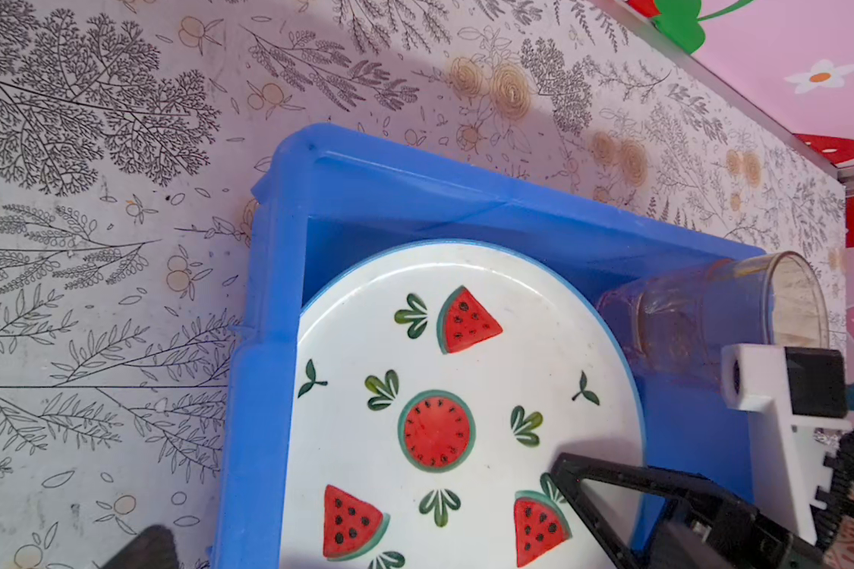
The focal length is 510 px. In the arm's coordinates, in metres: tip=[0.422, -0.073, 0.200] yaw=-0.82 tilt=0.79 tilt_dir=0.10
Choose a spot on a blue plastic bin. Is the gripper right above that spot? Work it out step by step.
Blue plastic bin: pixel (346, 171)
Spot straight below the gripper: (269, 459)
Gap right in the picture ≈ 0.031 m
Gap up in the picture ≈ 0.102 m
Picture right, in the arm's axes = (cos(yaw), sin(yaw)) = (cos(-0.82), sin(-0.82)) = (0.682, -0.731)
Picture up, in the arm's axes = (-sin(yaw), cos(yaw)) = (0.731, 0.682)
Move = gap right × picture right + gap up × picture up = 0.031 × (0.682, -0.731) + 0.102 × (0.731, 0.682) = (0.096, 0.047) m
Target = tip + move = (0.422, -0.073) + (0.096, 0.047) = (0.518, -0.026) m
Length of the move = √(0.096² + 0.047²) = 0.107 m
Lined up (within 0.02 m)? 0.107 ≥ 0.02, so no
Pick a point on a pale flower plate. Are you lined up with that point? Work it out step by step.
Pale flower plate: pixel (463, 367)
Spot straight below the gripper: (269, 459)
Gap right in the picture ≈ 0.119 m
Gap up in the picture ≈ 0.023 m
Picture right, in the arm's axes = (cos(yaw), sin(yaw)) = (cos(-0.82), sin(-0.82)) = (0.682, -0.731)
Picture up, in the arm's axes = (-sin(yaw), cos(yaw)) = (0.731, 0.682)
Move = gap right × picture right + gap up × picture up = 0.119 × (0.682, -0.731) + 0.023 × (0.731, 0.682) = (0.098, -0.071) m
Target = tip + move = (0.422, -0.073) + (0.098, -0.071) = (0.520, -0.144) m
Length of the move = √(0.098² + (-0.071)²) = 0.121 m
Lined up (within 0.02 m)? 0.121 ≥ 0.02, so no
